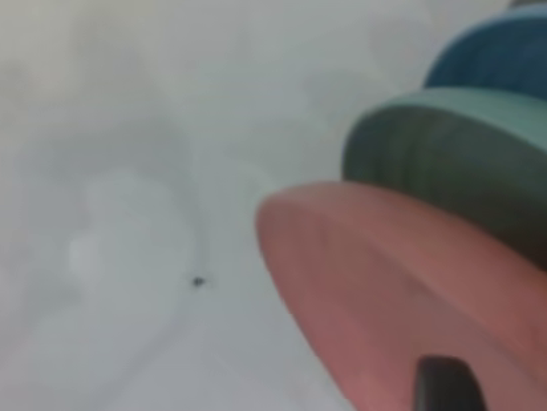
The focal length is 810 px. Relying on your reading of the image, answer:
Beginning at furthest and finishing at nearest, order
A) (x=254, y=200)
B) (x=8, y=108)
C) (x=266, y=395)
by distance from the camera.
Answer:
(x=8, y=108) > (x=254, y=200) > (x=266, y=395)

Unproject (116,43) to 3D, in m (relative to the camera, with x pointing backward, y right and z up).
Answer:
(-0.441, -0.085, 0.088)

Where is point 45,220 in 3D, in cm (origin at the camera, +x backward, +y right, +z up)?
(-40.5, -11.4, -0.7)

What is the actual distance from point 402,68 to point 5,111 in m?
0.210

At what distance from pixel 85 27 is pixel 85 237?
0.409ft

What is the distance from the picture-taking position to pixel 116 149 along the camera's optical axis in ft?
1.361

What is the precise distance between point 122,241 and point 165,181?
3.7 cm

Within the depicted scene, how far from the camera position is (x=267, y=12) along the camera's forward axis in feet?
1.425

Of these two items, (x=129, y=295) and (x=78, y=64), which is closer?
(x=129, y=295)

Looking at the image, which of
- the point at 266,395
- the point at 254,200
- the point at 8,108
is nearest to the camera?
the point at 266,395

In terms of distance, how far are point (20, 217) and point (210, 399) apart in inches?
5.37

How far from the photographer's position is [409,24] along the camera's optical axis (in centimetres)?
41.9

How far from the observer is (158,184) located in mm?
403

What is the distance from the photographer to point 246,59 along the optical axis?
0.425m

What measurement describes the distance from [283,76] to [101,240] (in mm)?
124

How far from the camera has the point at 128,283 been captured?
1.262 ft

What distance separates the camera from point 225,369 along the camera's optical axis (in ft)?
1.187

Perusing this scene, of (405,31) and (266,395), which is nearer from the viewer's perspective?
(266,395)

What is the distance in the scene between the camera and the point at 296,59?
420 millimetres

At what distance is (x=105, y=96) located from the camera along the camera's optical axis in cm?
42.8

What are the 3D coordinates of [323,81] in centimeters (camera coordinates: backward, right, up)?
(-41.3, 2.5, 6.3)

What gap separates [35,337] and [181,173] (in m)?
0.104
